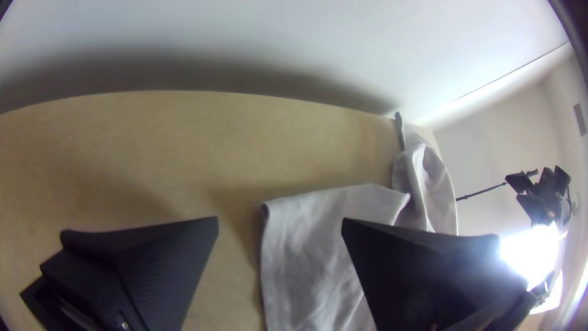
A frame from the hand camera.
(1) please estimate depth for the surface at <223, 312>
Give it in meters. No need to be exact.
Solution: about 0.11 m
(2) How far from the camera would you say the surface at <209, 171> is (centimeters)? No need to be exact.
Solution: about 13 cm
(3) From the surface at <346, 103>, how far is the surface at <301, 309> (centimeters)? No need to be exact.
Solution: about 52 cm
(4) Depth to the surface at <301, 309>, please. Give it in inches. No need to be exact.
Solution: about 5 in
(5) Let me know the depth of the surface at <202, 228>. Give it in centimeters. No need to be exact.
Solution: about 9 cm
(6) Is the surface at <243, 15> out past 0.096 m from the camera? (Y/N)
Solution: Y
